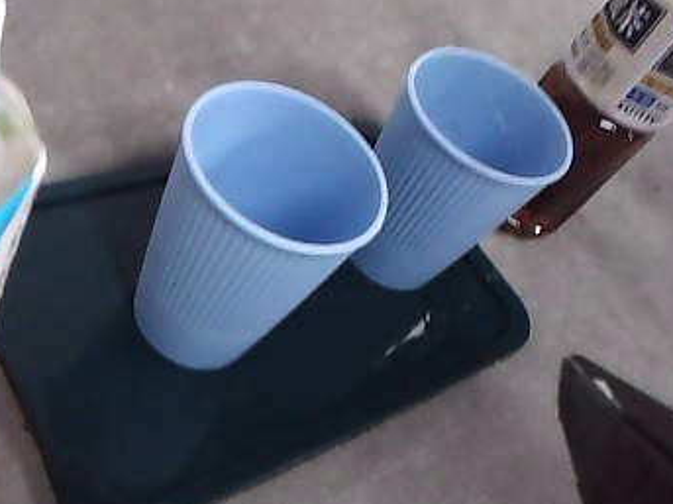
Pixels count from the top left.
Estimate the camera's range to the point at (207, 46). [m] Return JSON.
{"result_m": 0.524}
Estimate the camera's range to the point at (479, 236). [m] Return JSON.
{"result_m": 0.434}
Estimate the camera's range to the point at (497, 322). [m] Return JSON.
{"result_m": 0.486}
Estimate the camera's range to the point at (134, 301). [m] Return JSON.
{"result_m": 0.393}
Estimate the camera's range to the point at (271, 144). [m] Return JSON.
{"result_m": 0.366}
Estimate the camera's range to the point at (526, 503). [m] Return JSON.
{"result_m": 0.430}
